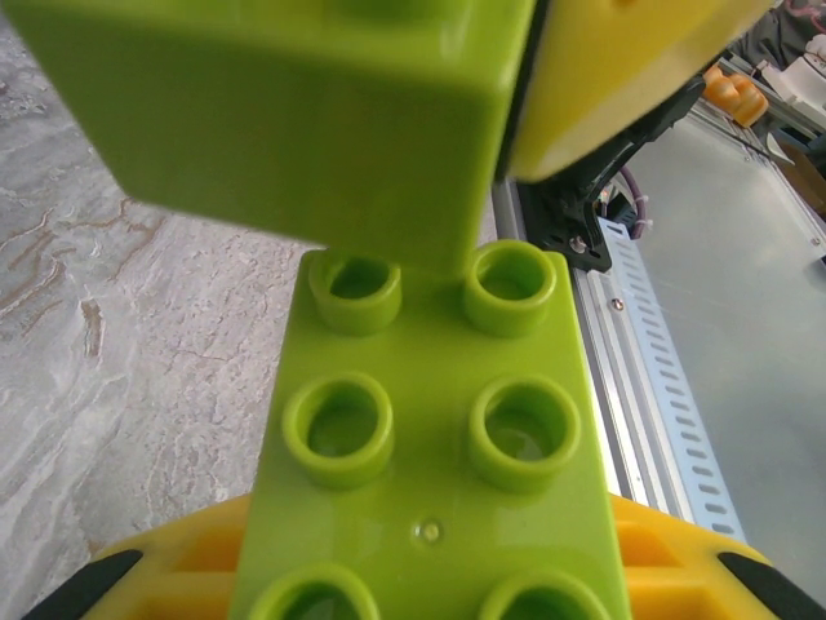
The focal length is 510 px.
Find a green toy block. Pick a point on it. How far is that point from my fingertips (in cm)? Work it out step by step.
Where the fingertips would meet: pixel (426, 501), depth ~ 9.3 cm
Green toy block: pixel (431, 485), depth ~ 4.7 cm
Forward = object depth - fingertip depth = 4.7 - 9.3 = -4.6 cm
Right of the fingertips ~ 0.0 cm
Down from the fingertips ~ -1.9 cm
Distance = sqrt(forward**2 + right**2 + down**2) = sqrt((-4.6)**2 + 0.0**2 + (-1.9)**2) = 5.0 cm
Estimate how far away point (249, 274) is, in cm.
23.2
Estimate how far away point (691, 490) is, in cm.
29.0
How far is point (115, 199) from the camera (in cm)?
22.1
